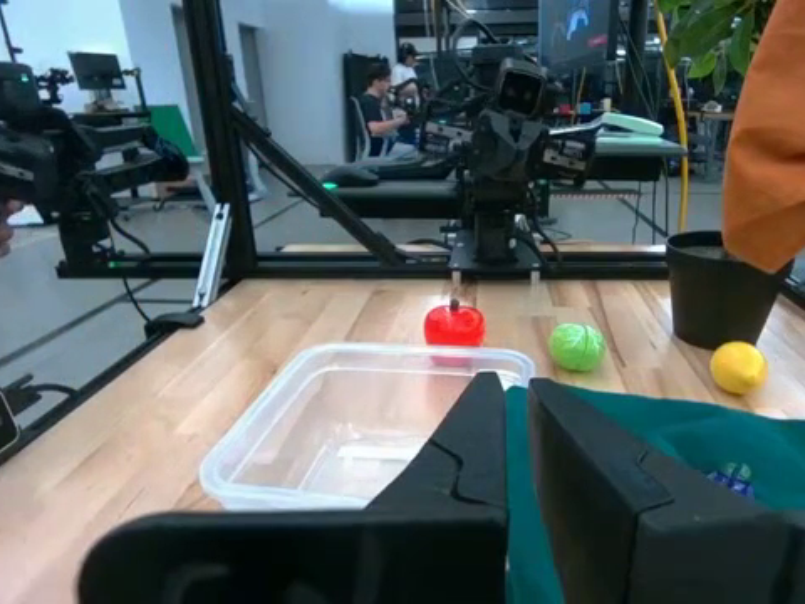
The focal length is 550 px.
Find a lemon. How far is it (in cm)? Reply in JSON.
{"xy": [737, 363], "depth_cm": 45.3}
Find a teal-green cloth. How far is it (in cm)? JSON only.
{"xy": [797, 453], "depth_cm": 37.5}
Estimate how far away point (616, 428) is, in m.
0.081
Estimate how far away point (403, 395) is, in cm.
40.8
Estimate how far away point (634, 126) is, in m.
1.052
